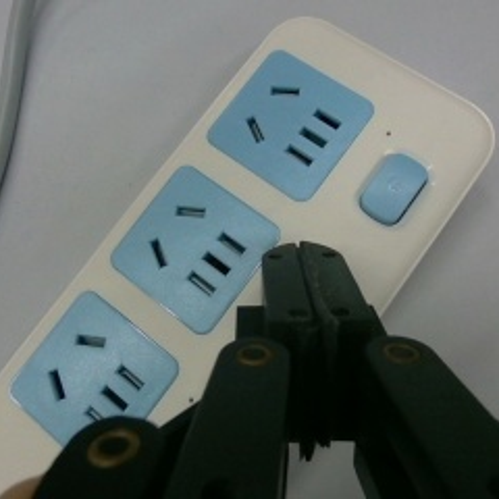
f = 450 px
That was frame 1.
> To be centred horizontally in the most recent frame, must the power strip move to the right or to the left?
left
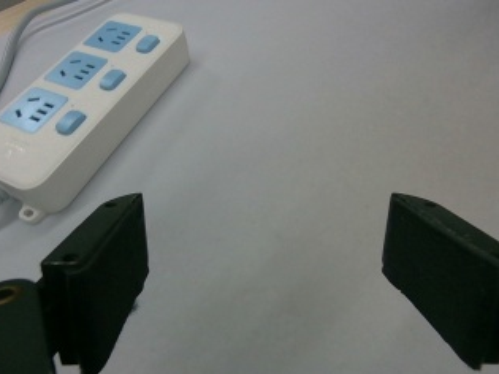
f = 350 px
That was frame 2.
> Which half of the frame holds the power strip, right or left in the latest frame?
left
